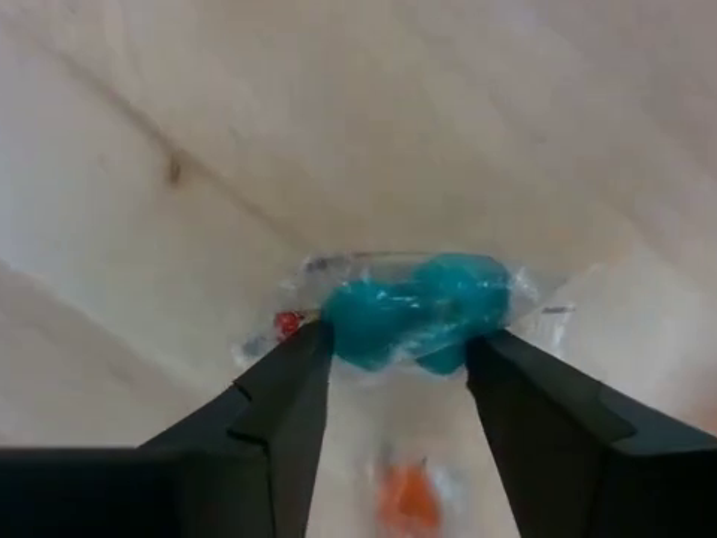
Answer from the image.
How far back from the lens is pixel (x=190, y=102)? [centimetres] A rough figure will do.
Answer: 9
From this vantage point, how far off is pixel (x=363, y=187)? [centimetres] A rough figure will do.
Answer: 9
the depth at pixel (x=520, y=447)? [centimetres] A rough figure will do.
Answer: 8
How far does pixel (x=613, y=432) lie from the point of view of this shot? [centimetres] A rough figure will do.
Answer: 6
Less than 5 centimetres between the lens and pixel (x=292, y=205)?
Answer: No.
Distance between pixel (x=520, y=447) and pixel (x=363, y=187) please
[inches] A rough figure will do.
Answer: 2
